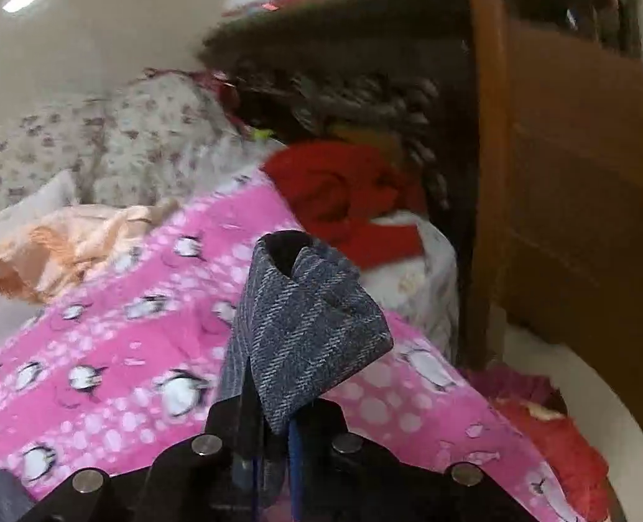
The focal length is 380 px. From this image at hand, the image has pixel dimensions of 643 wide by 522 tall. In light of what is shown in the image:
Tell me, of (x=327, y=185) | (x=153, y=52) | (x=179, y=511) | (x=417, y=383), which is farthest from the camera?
(x=153, y=52)

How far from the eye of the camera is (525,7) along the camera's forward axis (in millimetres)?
238

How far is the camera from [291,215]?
0.50 metres

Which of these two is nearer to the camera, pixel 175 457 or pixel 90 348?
pixel 175 457

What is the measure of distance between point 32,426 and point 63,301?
0.23 metres

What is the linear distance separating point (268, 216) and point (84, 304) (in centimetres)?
28.9

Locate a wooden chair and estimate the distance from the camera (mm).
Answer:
(573, 141), 247 mm

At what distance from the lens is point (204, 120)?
35.27 inches

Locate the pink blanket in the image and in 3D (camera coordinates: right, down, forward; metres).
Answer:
(113, 375), at (-0.219, 0.124, 0.354)

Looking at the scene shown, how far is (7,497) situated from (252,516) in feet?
1.25

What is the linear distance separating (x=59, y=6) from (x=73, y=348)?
3.392ft

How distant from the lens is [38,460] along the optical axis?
286 millimetres

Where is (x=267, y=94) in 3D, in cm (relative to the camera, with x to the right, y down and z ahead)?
(-13.1, -44.2, 94.5)

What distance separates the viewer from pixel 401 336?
11.74 inches

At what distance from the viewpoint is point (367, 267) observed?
0.48m

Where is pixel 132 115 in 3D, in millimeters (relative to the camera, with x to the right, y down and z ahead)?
(-461, -372, 827)

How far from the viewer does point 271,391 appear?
0.10 meters

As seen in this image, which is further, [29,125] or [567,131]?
[29,125]

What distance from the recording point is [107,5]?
832 mm
